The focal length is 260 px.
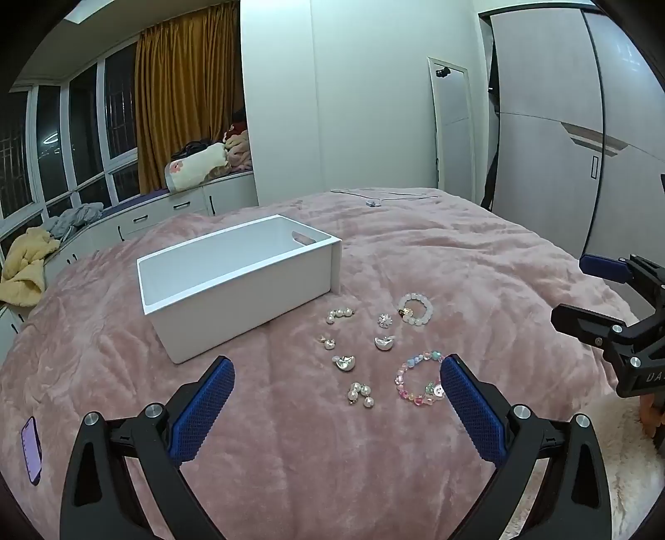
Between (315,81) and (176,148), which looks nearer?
(315,81)

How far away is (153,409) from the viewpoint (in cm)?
6.1

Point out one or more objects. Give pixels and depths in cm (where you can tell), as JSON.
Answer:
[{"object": "purple phone", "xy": [31, 454]}, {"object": "pale bead bracelet", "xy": [415, 310]}, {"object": "small pearl stud", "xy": [327, 342], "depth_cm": 33.3}, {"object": "pearl cluster earring", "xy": [360, 393], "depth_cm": 27.0}, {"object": "little flower stud", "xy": [385, 320], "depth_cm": 36.3}]

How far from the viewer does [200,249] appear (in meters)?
0.393

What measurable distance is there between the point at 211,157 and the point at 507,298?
1.692 metres

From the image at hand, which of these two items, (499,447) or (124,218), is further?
(124,218)

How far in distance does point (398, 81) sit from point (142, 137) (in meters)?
2.026

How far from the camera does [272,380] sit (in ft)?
0.922

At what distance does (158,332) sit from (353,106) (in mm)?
1483

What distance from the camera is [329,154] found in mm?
1314

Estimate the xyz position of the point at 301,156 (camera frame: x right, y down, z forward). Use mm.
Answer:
(-185, -711, 1257)

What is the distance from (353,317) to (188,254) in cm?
29.4

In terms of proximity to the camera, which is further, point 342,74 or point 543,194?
point 543,194

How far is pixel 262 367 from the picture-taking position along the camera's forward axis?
296mm

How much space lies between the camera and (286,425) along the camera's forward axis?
9.20 inches

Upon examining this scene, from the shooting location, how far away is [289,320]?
0.372 metres

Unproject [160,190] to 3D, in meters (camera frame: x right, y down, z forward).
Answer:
(-1.365, -0.752, 1.556)

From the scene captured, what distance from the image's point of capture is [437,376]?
28.0cm
